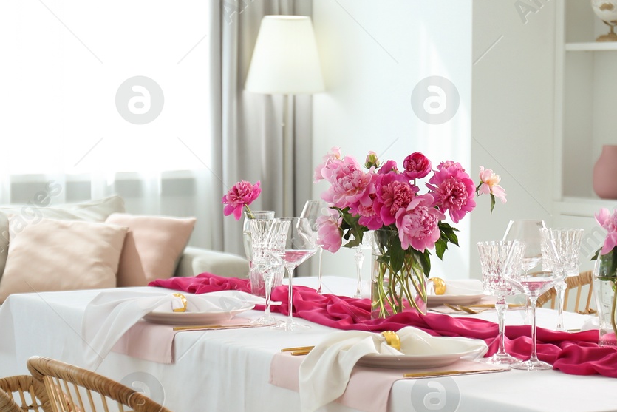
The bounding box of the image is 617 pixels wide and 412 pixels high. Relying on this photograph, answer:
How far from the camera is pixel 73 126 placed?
5.35m

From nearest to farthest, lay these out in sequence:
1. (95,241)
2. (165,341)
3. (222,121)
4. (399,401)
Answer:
(399,401) < (165,341) < (95,241) < (222,121)

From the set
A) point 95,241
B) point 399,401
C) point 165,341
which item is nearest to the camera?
point 399,401

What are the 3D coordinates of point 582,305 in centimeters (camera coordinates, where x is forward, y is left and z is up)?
(355, -79, -29)

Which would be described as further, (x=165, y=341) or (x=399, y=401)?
(x=165, y=341)

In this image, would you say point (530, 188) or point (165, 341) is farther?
point (530, 188)

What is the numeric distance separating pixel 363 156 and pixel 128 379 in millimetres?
3006

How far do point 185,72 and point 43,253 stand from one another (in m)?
1.33

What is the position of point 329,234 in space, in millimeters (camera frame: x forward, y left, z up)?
(2485, -41, -58)

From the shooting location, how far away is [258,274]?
2.77m

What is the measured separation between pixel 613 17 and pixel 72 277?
237cm

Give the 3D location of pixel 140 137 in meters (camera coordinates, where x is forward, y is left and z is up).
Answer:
(5.53, 0.75, 0.30)

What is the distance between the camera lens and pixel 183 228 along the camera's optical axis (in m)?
4.95

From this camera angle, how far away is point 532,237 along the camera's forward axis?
2.20 m

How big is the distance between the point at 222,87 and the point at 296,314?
312cm

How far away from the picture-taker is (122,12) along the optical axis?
545 cm

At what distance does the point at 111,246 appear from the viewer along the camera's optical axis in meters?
4.72

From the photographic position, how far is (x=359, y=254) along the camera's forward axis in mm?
2844

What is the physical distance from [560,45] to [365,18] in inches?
34.7

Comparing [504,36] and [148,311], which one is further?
[504,36]

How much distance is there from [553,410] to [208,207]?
13.5 ft

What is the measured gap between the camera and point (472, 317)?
2593mm

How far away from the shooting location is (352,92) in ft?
18.4
